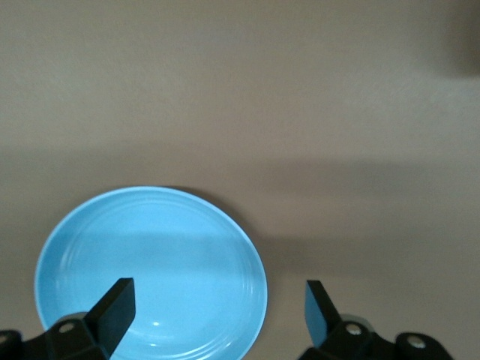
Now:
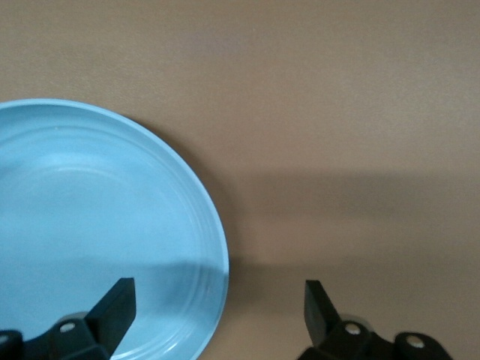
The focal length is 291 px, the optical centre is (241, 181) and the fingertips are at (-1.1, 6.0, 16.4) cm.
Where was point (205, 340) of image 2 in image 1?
[254, 338]
